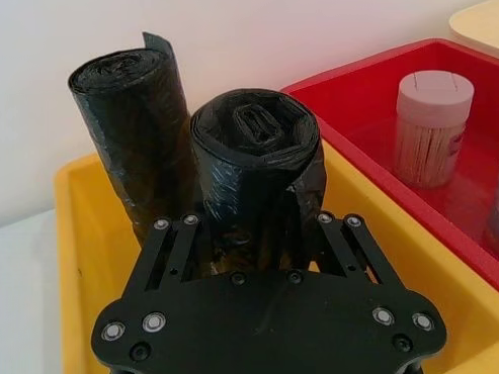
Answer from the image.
<question>Across, is the pink-lidded jar at (434, 98) bigger than 100 mm?
[A] Yes
[B] No</question>
<answer>[B]</answer>
<question>How long is the pink-lidded jar at (434, 98) at its longest point?
[A] 33 mm
[B] 55 mm
[C] 90 mm
[D] 20 mm</question>
<answer>[C]</answer>
<question>Which of these is closer to the viewer: the pink-lidded jar at (434, 98) or the garbage bag at (265, 170)?
[A] the garbage bag
[B] the pink-lidded jar</question>
<answer>[A]</answer>
<question>What's the distance to the plain black roll at (128, 93) from the camera position?
[A] 91 mm
[B] 164 mm</question>
<answer>[B]</answer>
